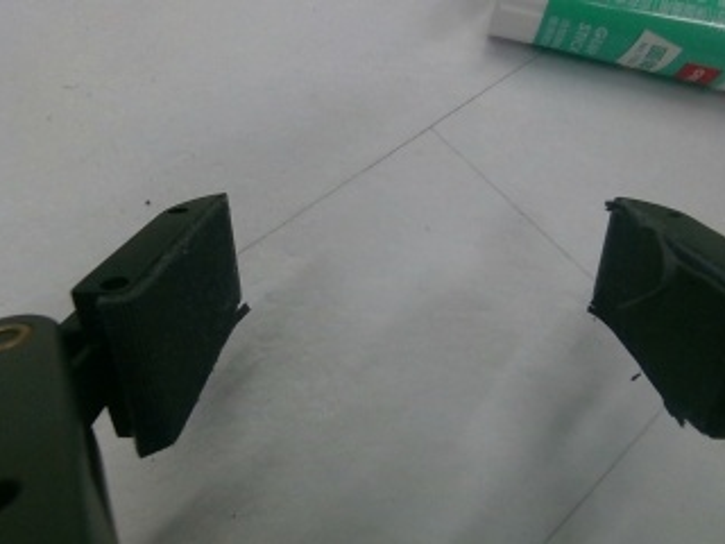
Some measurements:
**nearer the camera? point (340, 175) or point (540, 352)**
Point (540, 352) sits closer.

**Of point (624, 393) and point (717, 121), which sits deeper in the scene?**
Point (717, 121) is further away.

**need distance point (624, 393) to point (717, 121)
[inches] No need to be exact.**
Around 4 in, point to point.

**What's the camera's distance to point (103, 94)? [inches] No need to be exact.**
Approximately 6 in.

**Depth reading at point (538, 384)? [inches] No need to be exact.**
Somewhere near 4 in.

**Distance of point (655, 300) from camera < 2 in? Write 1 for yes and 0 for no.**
0

